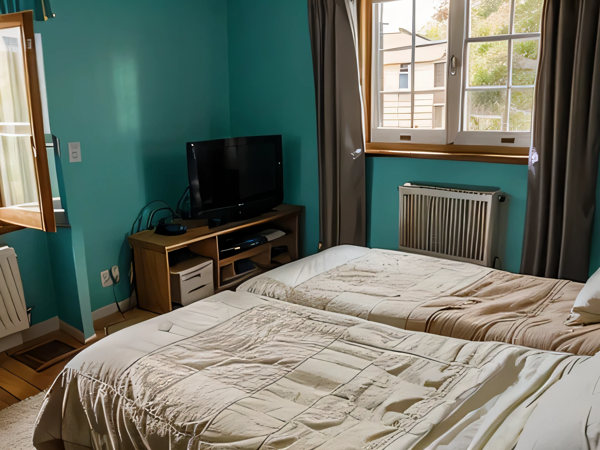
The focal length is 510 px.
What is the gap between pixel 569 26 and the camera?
2759 mm

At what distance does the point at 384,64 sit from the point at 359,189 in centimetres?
89

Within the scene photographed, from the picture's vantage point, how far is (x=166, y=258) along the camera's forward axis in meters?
3.25

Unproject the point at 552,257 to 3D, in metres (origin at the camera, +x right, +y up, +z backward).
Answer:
(1.43, -0.18, -2.97)

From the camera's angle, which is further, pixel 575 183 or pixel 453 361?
pixel 575 183

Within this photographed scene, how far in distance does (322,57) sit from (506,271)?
1896 mm

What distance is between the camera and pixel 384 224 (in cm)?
373

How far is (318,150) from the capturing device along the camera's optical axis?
3750 mm

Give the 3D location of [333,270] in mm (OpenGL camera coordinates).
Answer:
(173, -235, -2663)

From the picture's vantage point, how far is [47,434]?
1.83m

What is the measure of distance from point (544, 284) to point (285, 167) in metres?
2.22

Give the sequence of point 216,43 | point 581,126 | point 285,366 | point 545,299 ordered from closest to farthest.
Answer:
point 285,366 < point 545,299 < point 581,126 < point 216,43

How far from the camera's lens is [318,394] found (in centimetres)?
152

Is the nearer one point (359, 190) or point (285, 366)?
point (285, 366)

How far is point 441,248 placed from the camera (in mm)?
3461

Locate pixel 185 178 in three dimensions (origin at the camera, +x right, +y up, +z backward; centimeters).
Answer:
(-89, 36, -391)

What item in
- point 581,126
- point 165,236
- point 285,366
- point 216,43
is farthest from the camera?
point 216,43

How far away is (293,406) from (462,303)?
41.4 inches

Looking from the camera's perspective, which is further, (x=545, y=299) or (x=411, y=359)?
(x=545, y=299)

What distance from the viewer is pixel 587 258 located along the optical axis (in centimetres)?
291

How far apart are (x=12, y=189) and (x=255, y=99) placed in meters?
1.96

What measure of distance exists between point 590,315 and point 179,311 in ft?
5.25

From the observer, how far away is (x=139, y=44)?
137 inches
